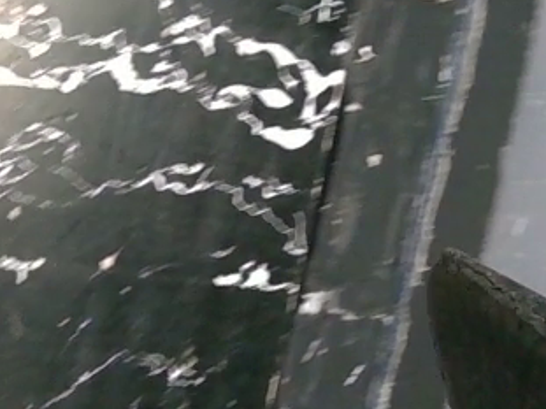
Tell me how far into the scene the spot at [246, 353] sits, measured from the camera. Answer in millimeters. about 342 millimetres
Pick the farther one: the spot at [220, 95] or the spot at [327, 248]. the spot at [327, 248]
How far is the spot at [327, 248] located from the spot at [183, 79]? Answer in millimeters. about 114 millimetres
For this image, determine the depth of the spot at [137, 339]. Answer in millimeters. about 306 millimetres
depth of the spot at [455, 34]
Answer in millimeters. about 391 millimetres
Estimate depth: the spot at [183, 79]. Answer in millimeters. about 298 millimetres
